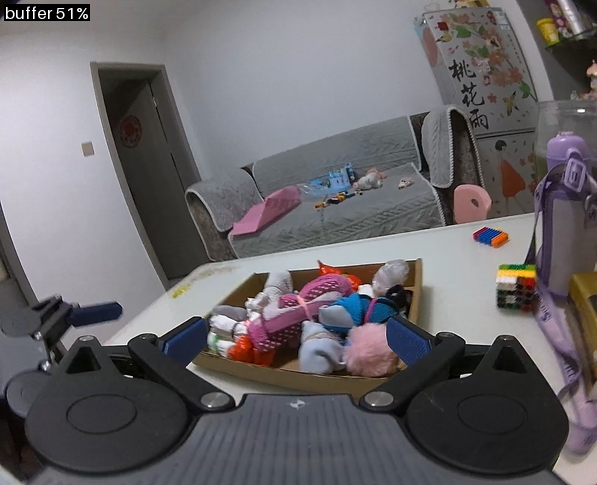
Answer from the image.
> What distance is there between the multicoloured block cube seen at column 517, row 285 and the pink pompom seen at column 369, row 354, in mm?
192 mm
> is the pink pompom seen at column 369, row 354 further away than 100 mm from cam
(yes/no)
yes
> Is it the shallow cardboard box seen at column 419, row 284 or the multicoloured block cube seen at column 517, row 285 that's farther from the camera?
the shallow cardboard box
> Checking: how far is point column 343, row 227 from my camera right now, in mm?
1293 mm
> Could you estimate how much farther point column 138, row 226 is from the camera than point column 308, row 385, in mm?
1341 mm
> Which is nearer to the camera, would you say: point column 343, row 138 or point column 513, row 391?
point column 513, row 391
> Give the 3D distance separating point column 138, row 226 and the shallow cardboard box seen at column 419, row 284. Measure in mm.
1776 mm
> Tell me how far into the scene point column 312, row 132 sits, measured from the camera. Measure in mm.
1809 mm
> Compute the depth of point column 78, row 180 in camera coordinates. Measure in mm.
1200 mm
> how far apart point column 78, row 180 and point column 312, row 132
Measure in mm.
1576 mm
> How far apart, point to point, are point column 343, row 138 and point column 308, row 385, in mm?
1686 mm
